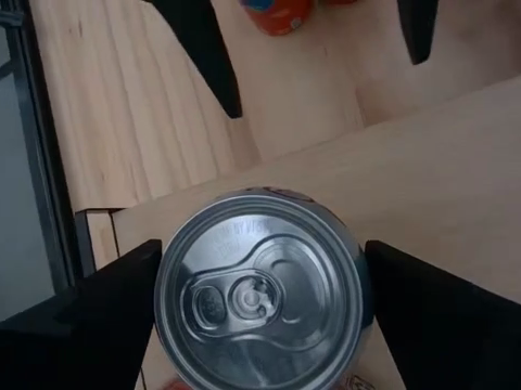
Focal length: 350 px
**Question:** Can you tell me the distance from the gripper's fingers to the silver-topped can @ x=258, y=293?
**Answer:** About 2.8cm.

